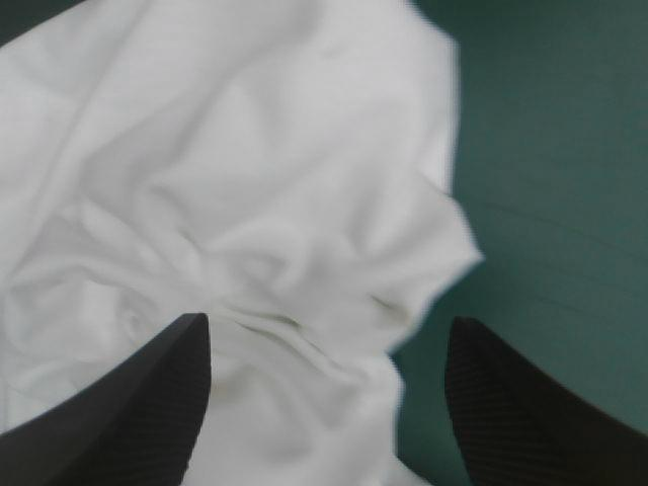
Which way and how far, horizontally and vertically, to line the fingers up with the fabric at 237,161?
Roughly 37 mm to the left and 22 mm up.
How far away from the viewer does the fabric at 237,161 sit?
Roughly 207 mm.
